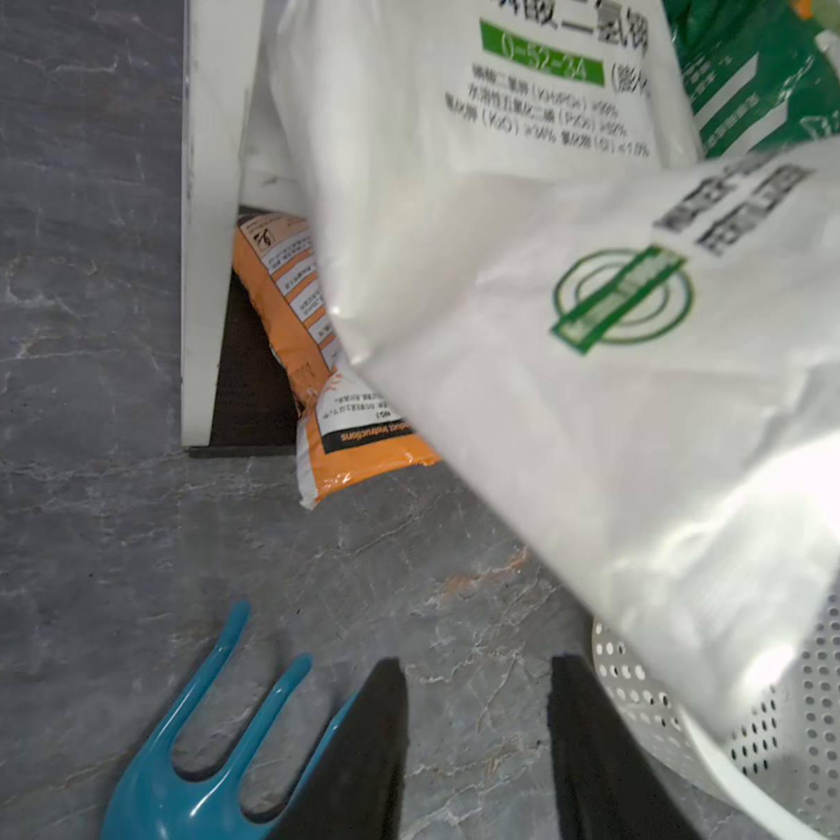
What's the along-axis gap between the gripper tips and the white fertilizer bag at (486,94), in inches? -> About 3.5 inches.
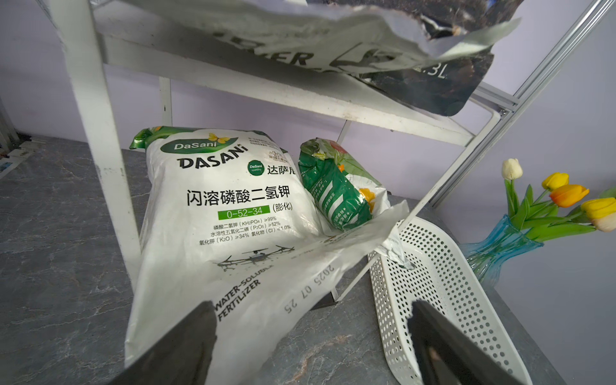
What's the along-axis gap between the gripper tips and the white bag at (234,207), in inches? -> About 4.9 inches.
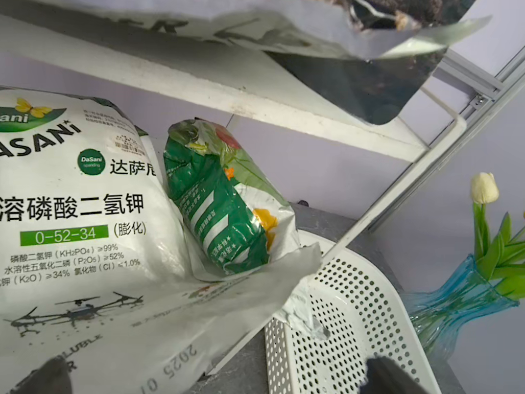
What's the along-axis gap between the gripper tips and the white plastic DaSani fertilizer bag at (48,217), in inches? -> About 4.6 inches.
